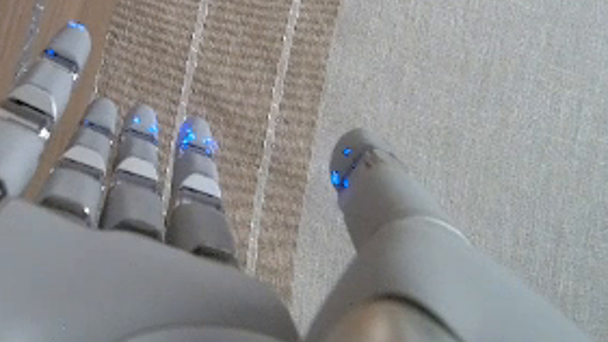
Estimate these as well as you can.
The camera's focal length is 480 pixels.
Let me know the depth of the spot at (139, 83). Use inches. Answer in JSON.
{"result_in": 20.6}
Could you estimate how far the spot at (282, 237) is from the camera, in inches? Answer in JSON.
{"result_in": 22.9}
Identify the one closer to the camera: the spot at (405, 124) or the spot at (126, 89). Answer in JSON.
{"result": "spot at (126, 89)"}
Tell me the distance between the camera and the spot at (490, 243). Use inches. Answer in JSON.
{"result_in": 26.1}
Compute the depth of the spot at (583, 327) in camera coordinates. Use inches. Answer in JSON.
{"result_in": 27.7}
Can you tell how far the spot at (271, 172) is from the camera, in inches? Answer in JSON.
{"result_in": 22.7}
